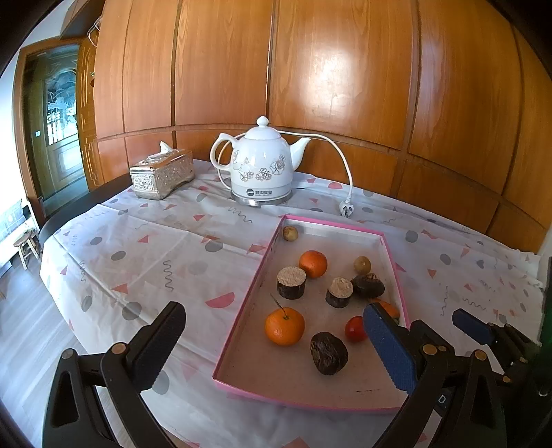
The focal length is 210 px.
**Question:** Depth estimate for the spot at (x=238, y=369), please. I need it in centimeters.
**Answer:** 18 cm

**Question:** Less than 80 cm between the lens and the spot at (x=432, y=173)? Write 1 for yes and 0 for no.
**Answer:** 1

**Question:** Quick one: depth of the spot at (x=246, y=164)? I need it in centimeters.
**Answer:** 42 cm

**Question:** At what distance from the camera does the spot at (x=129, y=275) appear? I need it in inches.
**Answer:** 11 in

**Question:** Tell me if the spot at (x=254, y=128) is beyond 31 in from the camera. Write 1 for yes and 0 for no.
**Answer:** 0

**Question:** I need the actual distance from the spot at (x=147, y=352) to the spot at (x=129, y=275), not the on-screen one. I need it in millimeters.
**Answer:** 267 mm

